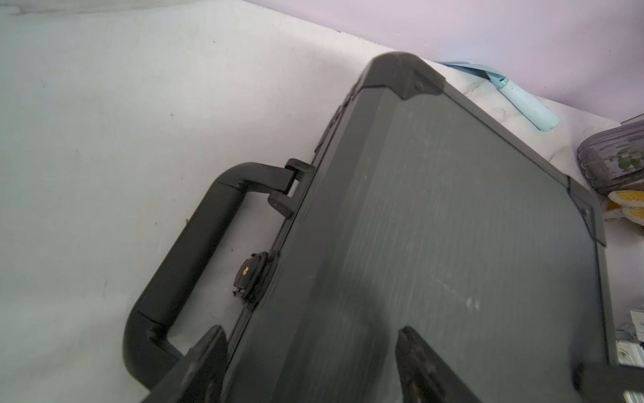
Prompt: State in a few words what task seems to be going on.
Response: Handling a dark grey case

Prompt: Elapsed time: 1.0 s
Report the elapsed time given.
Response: 1.0 s

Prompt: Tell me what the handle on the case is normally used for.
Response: It is used for holding and carrying the case.

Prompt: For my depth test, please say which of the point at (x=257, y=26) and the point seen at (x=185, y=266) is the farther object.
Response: point at (x=257, y=26)

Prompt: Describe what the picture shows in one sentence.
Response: A dark grey case with a black carrying handle lies on a white surface, with dark gripper fingers at the bottom edge and a light blue-handled item and other objects near the wall.

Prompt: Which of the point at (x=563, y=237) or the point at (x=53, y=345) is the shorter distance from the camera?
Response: point at (x=53, y=345)

